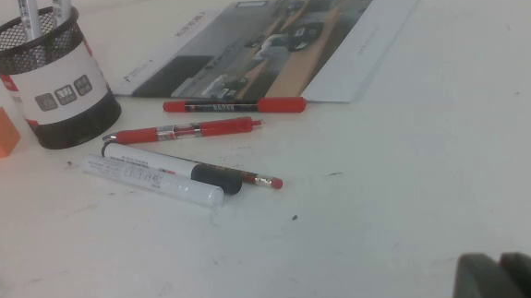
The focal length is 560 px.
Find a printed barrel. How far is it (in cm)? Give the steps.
Position in the image: (52, 75)
Edges: (33, 39), (80, 143)
Size in the image = sqrt((80 - 33)^2 + (143 - 39)^2) = 114 px
Real size: about 10.1 cm
Distance from the camera = focal length * real size / size in the image = 560 * 10.1 / 114 = 49.6 cm
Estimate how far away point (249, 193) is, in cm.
40.0
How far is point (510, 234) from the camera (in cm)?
30.9
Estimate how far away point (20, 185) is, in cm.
49.4
